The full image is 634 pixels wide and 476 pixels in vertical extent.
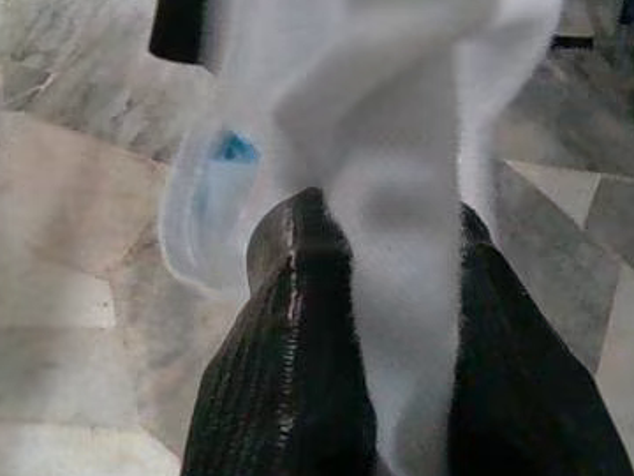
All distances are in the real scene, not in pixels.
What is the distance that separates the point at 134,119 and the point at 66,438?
1.593 ft

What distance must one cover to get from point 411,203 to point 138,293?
0.876 m

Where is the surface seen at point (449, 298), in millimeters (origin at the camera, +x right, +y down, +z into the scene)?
(12, 5, 63)

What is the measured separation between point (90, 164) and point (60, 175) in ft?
0.145

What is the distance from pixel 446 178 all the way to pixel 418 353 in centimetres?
1.6

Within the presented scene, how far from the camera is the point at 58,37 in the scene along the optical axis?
1.186 m

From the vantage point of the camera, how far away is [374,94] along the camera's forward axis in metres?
0.070

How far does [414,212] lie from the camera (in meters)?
0.065

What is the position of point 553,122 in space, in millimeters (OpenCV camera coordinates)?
(354, -173, 1063)

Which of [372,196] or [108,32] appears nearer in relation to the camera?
[372,196]

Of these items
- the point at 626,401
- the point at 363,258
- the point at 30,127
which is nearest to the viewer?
the point at 363,258

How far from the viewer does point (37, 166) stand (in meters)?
1.024

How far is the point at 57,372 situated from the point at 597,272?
682 mm

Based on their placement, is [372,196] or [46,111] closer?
[372,196]

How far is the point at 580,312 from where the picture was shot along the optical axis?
0.888m

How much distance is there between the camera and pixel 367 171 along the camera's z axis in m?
0.068

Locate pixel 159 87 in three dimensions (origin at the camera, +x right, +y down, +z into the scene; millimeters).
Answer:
(-249, -239, 1115)

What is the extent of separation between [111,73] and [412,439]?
3.815 ft

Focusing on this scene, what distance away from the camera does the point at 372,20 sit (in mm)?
68

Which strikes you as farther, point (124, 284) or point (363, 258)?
point (124, 284)

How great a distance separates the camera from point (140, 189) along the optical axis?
99.7 centimetres

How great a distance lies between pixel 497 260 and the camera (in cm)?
7.6

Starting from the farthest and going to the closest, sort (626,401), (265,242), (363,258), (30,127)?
1. (30,127)
2. (626,401)
3. (265,242)
4. (363,258)
